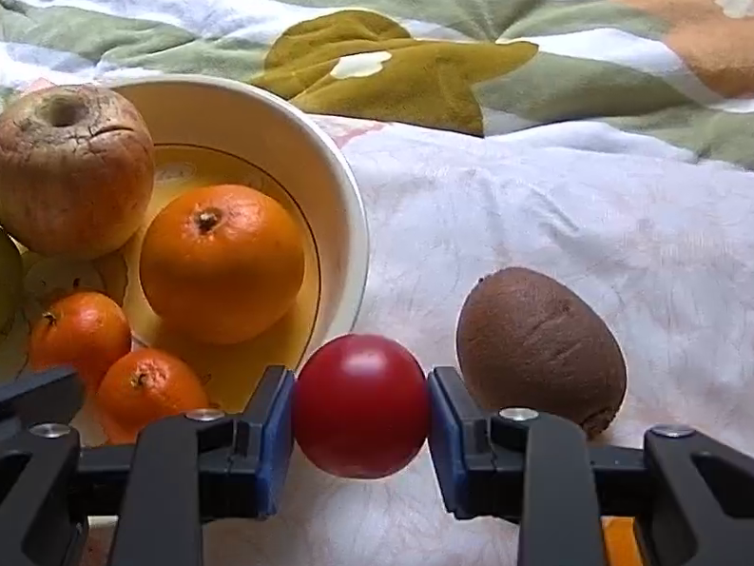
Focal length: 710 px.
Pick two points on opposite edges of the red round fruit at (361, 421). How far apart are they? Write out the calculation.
Physical size ≈ 2.9 cm
Endpoints: (361, 334), (361, 478)
Apparent size = 478 - 334 = 144 px
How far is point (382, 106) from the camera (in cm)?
58.4
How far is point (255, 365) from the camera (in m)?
0.241
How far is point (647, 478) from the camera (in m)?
0.085
